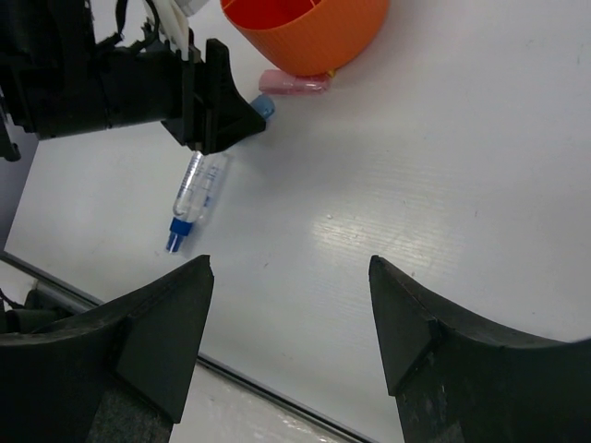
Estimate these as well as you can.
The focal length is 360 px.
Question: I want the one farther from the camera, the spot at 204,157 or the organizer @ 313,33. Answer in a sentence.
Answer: The spot at 204,157 is further.

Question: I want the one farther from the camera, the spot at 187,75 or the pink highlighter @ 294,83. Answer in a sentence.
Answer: The pink highlighter @ 294,83 is further.

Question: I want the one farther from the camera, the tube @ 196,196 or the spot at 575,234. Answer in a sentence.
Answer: The tube @ 196,196 is further.

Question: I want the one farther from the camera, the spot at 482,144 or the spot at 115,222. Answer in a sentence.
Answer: The spot at 115,222 is further.

